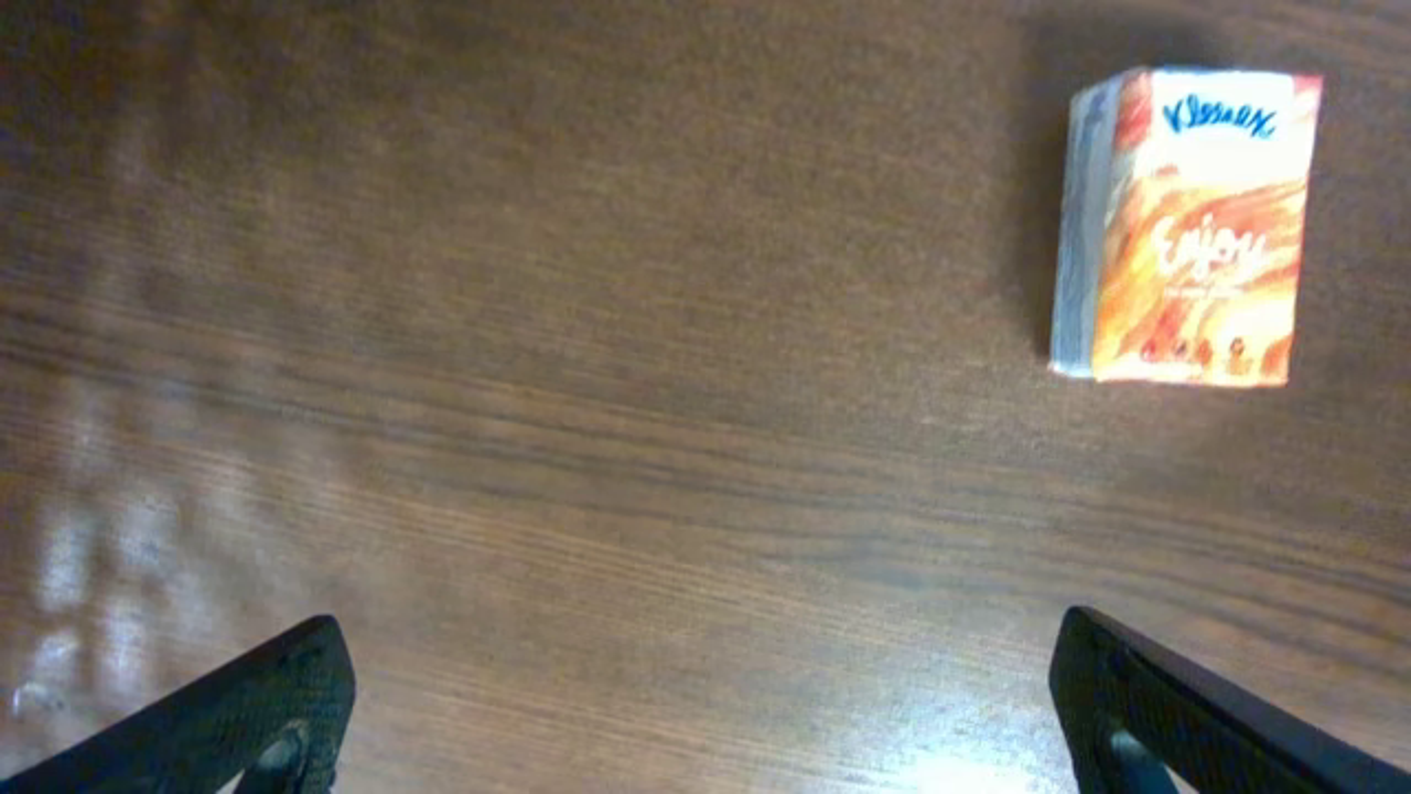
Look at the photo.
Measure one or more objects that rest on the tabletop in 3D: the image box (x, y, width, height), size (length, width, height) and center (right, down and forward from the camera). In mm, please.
1. orange Kleenex tissue pack: [1049, 68, 274, 320]; [74, 53, 30]; [121, -42, 185] mm

